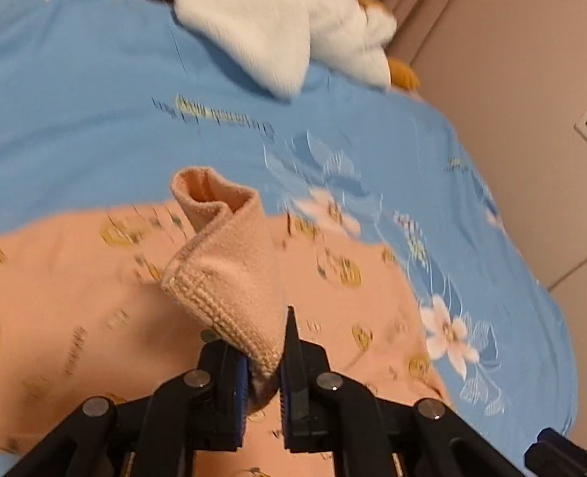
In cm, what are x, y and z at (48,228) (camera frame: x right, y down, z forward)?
(-17.8, -0.7, 19.1)

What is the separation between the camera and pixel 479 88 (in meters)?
1.158

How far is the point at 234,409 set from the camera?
2.61 inches

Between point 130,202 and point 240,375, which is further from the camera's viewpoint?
point 130,202

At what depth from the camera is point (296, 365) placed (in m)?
0.081

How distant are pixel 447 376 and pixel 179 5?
0.599m

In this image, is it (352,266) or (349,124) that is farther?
(349,124)

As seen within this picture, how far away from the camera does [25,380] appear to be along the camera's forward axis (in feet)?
0.412

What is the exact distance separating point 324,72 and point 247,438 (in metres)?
0.583

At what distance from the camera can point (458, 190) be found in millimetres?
642

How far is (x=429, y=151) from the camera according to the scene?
657mm

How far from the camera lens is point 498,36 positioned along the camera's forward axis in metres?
1.039

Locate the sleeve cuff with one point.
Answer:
[224, 269]

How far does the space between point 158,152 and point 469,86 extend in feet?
4.630

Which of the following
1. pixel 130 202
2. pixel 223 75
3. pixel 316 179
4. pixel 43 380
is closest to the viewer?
pixel 43 380

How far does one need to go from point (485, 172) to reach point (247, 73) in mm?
1106

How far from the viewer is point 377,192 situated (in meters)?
0.465

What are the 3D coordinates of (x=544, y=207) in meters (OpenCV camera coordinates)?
(0.924, -0.109, 0.948)
